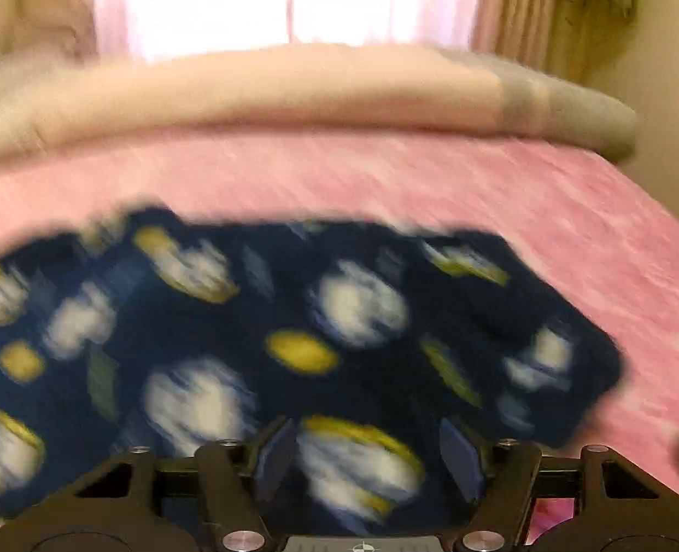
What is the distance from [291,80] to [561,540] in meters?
0.60

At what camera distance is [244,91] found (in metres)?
0.55

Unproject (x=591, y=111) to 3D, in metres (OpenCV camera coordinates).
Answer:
(0.430, -0.304, 0.574)

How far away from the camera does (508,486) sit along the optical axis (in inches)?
2.67

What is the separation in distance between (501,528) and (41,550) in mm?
76

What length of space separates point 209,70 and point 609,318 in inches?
24.63

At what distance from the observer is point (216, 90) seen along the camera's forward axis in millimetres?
558

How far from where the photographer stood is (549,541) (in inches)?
1.87

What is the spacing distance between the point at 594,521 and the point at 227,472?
0.241 feet

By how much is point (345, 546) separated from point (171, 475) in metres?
0.05

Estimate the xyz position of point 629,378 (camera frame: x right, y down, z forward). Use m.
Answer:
(0.205, 0.067, 0.228)

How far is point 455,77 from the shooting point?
550mm

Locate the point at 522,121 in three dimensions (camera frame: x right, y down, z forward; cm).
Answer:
(29.1, -26.0, 58.3)

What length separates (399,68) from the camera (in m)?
0.54

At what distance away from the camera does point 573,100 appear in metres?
0.57

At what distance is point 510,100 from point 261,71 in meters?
0.38

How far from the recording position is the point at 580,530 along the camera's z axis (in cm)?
4.8

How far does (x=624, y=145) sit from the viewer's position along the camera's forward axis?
607mm
